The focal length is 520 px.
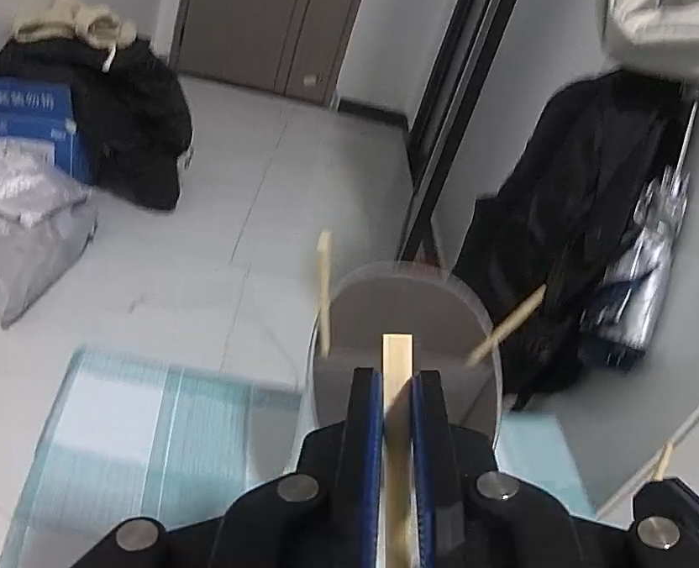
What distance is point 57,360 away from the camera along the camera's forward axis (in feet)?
2.848

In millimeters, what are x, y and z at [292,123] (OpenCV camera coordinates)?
(-254, -691, 2172)

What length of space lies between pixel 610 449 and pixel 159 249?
1079mm

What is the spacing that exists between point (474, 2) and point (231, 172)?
3.932 feet

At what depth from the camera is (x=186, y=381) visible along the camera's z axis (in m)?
0.409

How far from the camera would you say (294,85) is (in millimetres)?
2416

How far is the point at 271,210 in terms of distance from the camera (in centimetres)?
153.0

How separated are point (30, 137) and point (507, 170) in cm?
112.9

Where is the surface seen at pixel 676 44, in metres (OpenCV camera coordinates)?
(0.306, -0.225, 0.380)

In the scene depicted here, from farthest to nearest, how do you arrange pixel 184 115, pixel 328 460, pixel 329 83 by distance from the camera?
pixel 329 83 → pixel 184 115 → pixel 328 460

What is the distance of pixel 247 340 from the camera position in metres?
1.071

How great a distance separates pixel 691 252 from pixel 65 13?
1.447 metres

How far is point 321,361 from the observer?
269 mm

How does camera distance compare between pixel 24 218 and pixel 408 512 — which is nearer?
pixel 408 512

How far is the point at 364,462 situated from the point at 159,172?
4.368ft

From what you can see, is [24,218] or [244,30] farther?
[244,30]

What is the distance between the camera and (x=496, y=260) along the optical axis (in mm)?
574

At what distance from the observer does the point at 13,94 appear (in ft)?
3.206

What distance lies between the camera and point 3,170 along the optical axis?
97.6cm

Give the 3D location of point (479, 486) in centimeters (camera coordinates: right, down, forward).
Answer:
(2.0, 3.2, 7.6)

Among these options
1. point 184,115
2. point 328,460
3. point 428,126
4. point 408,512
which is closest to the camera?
point 328,460

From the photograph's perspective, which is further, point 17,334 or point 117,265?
point 117,265

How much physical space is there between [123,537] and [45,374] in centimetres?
94.4
